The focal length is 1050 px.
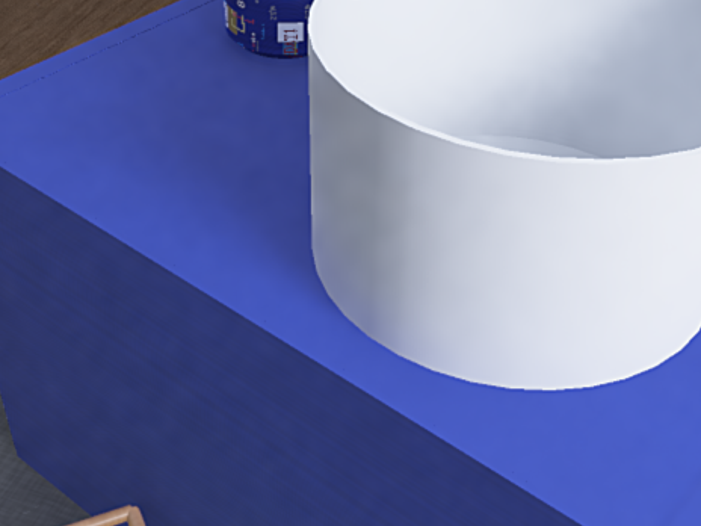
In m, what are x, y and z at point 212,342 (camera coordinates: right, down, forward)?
(-0.066, 0.038, 0.499)

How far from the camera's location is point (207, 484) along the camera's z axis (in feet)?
1.896

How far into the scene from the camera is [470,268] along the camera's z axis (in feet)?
1.330

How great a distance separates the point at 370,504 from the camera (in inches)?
18.76

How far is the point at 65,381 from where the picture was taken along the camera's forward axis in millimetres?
637

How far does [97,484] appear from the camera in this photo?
686 millimetres

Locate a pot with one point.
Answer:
(529,80)

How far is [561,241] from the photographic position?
389 mm

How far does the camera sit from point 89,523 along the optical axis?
611mm

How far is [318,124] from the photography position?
0.440 metres
